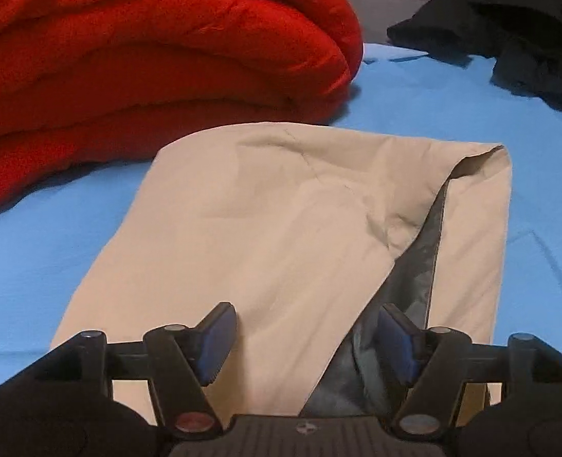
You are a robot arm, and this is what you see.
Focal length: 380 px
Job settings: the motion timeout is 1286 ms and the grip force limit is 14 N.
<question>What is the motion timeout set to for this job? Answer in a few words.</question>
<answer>1286 ms</answer>
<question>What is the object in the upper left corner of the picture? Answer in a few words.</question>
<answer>A folded red blanket</answer>
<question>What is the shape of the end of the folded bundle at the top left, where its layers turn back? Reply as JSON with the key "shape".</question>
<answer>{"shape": "rounded"}</answer>
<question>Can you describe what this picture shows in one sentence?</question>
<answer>A black robot gripper is positioned over a beige cloth with a dark grey underside, lying on a blue sheet with a thick red blanket and some black fabric behind it.</answer>
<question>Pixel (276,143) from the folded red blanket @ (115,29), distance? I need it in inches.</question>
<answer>Somewhere around 4.9 in.</answer>
